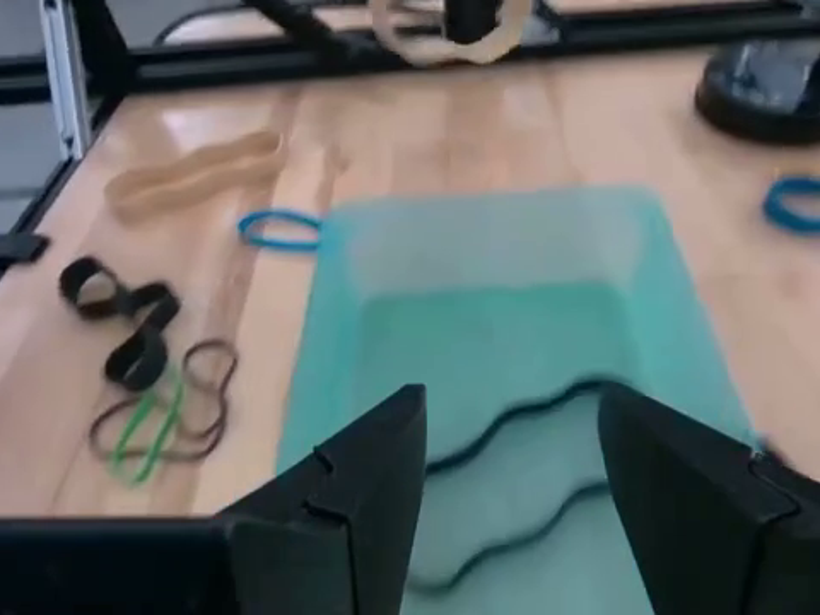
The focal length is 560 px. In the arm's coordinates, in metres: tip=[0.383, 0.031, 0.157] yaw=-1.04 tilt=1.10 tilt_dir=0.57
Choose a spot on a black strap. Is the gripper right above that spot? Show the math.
Black strap: at (149, 304)
Where the gripper would land: below the image
Offset right in the image ≈ -0.220 m
Offset up in the image ≈ 0.179 m
Image right, in the arm's axes = (cos(yaw), sin(yaw)) = (cos(-1.04), sin(-1.04)) = (0.506, -0.862)
Image up, in the arm's axes = (-sin(yaw), cos(yaw)) = (0.862, 0.506)
Move = offset right × image right + offset up × image up = -0.220 × (0.506, -0.862) + 0.179 × (0.862, 0.506) = (0.043, 0.280) m
Goal = tip + move = (0.383, 0.031) + (0.043, 0.280) = (0.426, 0.311) m
Length of the move = √(0.043² + 0.280²) = 0.283 m
Lined up (within 0.02 m)? 0.283 ≥ 0.02, so no
